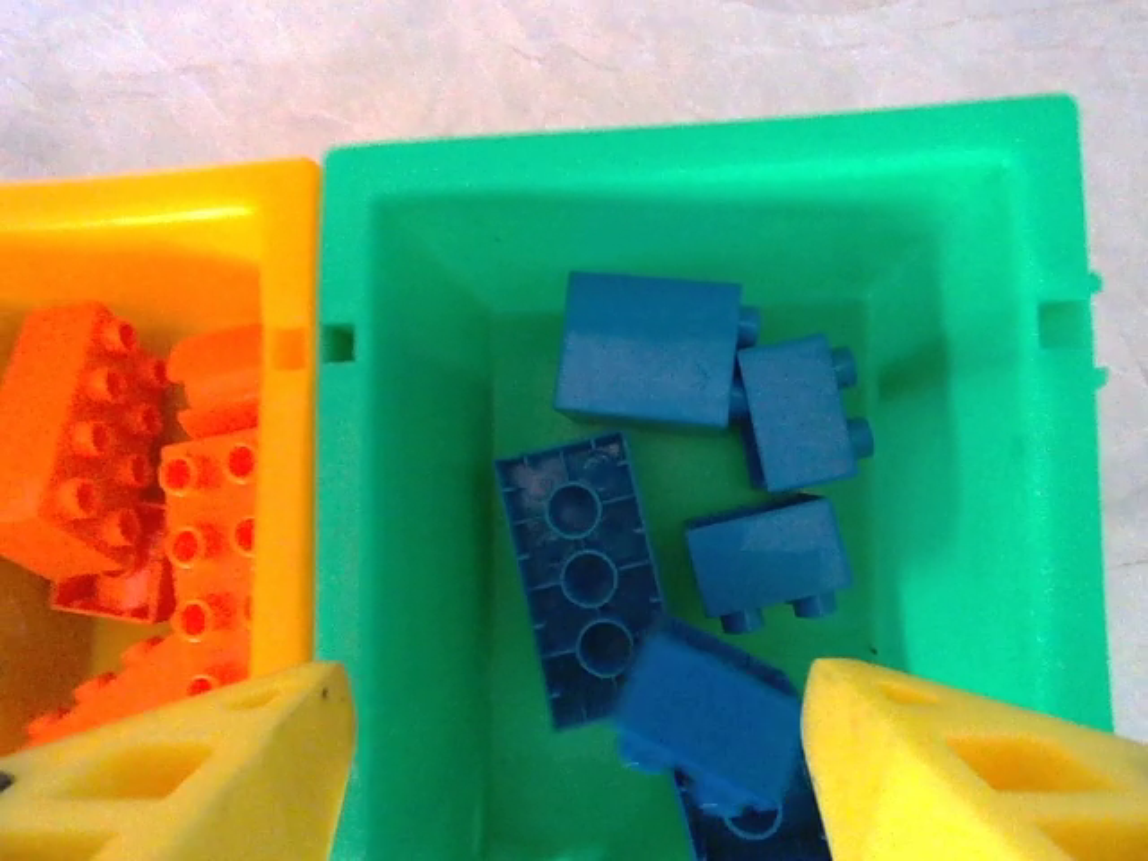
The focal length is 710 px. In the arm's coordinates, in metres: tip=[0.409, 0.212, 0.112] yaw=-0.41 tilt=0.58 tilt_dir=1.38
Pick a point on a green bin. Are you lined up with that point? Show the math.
Green bin: pixel (1005, 198)
Where the gripper would land: (620, 616)
Error right in the picture ≈ 0.063 m
Error up in the picture ≈ 0.070 m
Picture right, in the arm's axes = (cos(yaw), sin(yaw)) = (cos(-0.41), sin(-0.41)) = (0.917, -0.399)
Picture up, in the arm's axes = (-sin(yaw), cos(yaw)) = (0.399, 0.917)
Move = error right × picture right + error up × picture up = 0.063 × (0.917, -0.399) + 0.070 × (0.399, 0.917) = (0.086, 0.039) m
New position = tip + move = (0.409, 0.212) + (0.086, 0.039) = (0.495, 0.251) m
Length of the move = √(0.086² + 0.039²) = 0.094 m
Lined up (within 0.02 m)? 0.094 ≥ 0.02, so no
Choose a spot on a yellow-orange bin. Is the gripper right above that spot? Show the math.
Yellow-orange bin: pixel (162, 198)
Where the gripper would land: (620, 616)
Error right in the picture ≈ -0.078 m
Error up in the picture ≈ 0.082 m
Picture right, in the arm's axes = (cos(yaw), sin(yaw)) = (cos(-0.41), sin(-0.41)) = (0.917, -0.399)
Picture up, in the arm's axes = (-sin(yaw), cos(yaw)) = (0.399, 0.917)
Move = error right × picture right + error up × picture up = -0.078 × (0.917, -0.399) + 0.082 × (0.399, 0.917) = (-0.039, 0.106) m
New position = tip + move = (0.409, 0.212) + (-0.039, 0.106) = (0.370, 0.318) m
Length of the move = √((-0.039)² + 0.106²) = 0.113 m
Lined up (within 0.02 m)? 0.113 ≥ 0.02, so no
